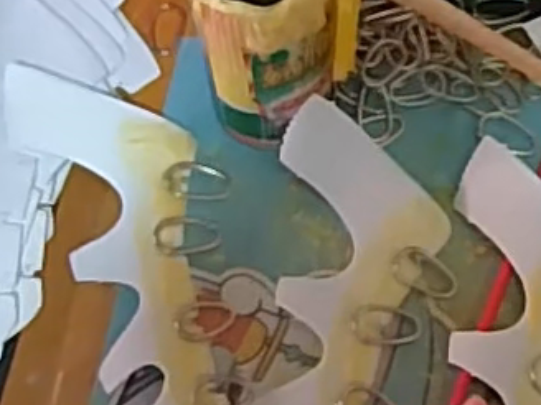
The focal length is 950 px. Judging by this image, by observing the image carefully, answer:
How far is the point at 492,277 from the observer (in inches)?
18.24

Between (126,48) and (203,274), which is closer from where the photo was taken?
(203,274)

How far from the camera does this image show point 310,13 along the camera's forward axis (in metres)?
0.409

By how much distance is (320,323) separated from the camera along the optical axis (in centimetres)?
46.0

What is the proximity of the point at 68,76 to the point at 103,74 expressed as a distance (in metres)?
0.018

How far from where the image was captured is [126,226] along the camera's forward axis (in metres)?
0.483

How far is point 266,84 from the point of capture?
1.449 ft

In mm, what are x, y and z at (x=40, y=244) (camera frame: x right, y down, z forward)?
(-115, 21, 488)

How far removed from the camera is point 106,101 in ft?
1.700

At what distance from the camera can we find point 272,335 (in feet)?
1.515

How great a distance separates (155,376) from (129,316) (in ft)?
0.109

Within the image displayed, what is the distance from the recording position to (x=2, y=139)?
50.0 cm

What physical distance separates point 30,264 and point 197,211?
0.086 m

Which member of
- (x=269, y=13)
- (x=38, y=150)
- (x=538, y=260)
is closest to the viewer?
(x=269, y=13)

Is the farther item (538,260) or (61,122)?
(61,122)

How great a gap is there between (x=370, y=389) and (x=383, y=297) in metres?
0.046

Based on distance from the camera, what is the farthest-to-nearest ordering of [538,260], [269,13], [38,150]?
[38,150]
[538,260]
[269,13]

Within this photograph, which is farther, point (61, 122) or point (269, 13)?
point (61, 122)

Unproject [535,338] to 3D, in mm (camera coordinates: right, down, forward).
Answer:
(127, 65, 445)

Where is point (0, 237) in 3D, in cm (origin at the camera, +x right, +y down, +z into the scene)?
(-13.2, 1.8, 48.1)

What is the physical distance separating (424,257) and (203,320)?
4.48 inches

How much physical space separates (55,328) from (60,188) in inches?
2.93

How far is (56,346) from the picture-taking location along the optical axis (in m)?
0.469
